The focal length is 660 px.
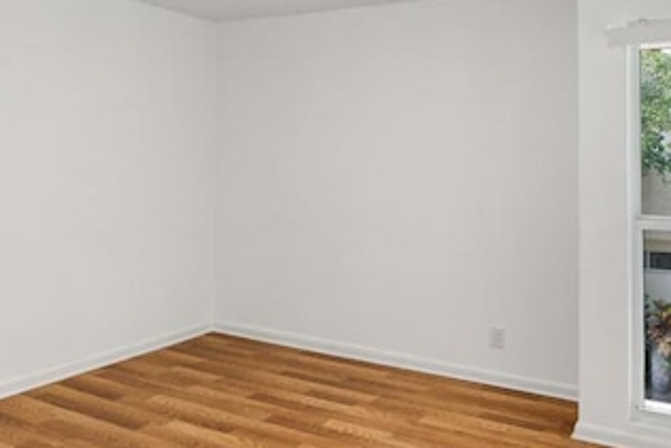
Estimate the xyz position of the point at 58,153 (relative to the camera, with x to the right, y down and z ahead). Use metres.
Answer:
(-1.75, -0.44, 4.16)

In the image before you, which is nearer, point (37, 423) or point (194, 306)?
point (37, 423)

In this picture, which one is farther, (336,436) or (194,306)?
(194,306)

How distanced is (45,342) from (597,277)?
3280mm

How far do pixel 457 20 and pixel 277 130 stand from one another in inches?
63.2

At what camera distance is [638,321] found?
10.9 feet

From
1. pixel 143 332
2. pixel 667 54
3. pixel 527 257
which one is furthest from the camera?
pixel 143 332

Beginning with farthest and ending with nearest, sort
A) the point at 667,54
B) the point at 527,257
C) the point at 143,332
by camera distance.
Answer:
the point at 143,332
the point at 527,257
the point at 667,54

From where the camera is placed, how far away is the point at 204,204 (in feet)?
17.5

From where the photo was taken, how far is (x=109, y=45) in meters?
4.46

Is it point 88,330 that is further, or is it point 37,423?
point 88,330

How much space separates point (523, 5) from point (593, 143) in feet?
3.82

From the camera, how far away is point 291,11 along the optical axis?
483 cm

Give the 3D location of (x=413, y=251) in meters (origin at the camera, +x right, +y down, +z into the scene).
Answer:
(0.53, 0.19, 4.51)

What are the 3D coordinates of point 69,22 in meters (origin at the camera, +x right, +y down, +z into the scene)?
(-1.68, -1.27, 4.17)

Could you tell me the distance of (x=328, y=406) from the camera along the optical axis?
3802 mm

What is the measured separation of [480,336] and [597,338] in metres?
1.00

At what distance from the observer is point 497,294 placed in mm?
4205

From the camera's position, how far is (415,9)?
4.42 meters

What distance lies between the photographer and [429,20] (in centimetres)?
436

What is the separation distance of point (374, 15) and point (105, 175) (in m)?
2.15

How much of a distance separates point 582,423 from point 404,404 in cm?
98

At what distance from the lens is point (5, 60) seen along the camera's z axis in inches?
151
